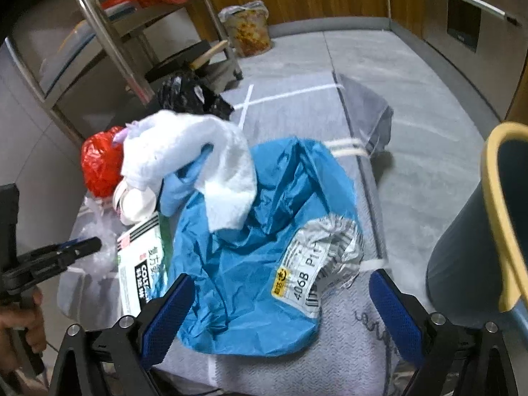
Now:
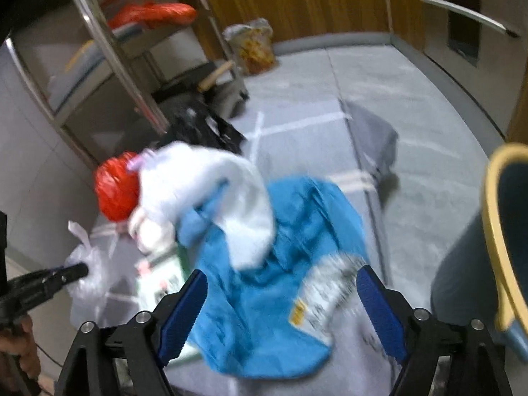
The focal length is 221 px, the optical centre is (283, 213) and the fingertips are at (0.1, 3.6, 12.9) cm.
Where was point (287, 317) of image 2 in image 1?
[268, 287]
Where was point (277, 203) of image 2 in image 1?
[262, 166]
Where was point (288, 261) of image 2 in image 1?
[271, 225]
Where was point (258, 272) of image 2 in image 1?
[238, 236]
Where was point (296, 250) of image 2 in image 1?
[280, 214]
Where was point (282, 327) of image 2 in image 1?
[262, 298]
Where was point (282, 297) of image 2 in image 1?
[263, 263]
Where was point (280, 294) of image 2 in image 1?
[261, 260]
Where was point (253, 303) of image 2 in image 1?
[231, 269]
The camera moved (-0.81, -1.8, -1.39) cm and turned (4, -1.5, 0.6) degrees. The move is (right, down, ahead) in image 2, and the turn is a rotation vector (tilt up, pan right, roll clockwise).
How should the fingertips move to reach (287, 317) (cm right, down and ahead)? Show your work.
Match in image 1: (268, 287)
Lens distortion: small
With the camera's turn undone = (268, 287) rotated by (-4, 1.5, -0.6) degrees = (274, 305)
Shift in x = 274 - 287 = -13 px
Pixels from centre = 274 - 283 = -9 px
Depth = (focal length * move right - pixels from centre * move ahead) / shift = (221 * (-0.81) - (-9) * (-1.39)) / (-13) = (-179.01 - 12.51) / (-13) = -191.52 / (-13) = 14.7 cm
Right of the camera ≈ 0.3 cm
Down from the camera ≈ 7.5 cm
From the fingertips = (right, down, depth) - fingertips = (0.3, 7.5, 14.7) - (0.1, 3.6, 12.9) = (0.2, 3.9, 1.8) cm
Between the fingers? no
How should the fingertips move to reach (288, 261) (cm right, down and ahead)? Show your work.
Match in image 1: (271, 225)
Lens distortion: small
With the camera's turn undone = (271, 225) rotated by (-4, 1.5, -0.6) degrees = (277, 241)
Shift in y = 241 - 261 = -20 px
Pixels from centre = 241 - 213 = 28 px
Depth = (focal length * move down - pixels from centre * move ahead) / shift = (221 * (-1.8) - 28 * (-1.39)) / (-20) = (-397.8 - (-38.92)) / (-20) = -358.88 / (-20) = 17.9 cm
Right of the camera = (x - centre x) * depth / focal length = (288 - 283) * 17.9 / 221 = 0.4 cm
Down from the camera = (y - centre y) * depth / focal length = (261 - 213) * 17.9 / 221 = 3.9 cm
From the fingertips = (right, down, depth) - fingertips = (0.4, 3.9, 17.9) - (0.1, 3.6, 12.9) = (0.3, 0.3, 5.0) cm
Between the fingers? no
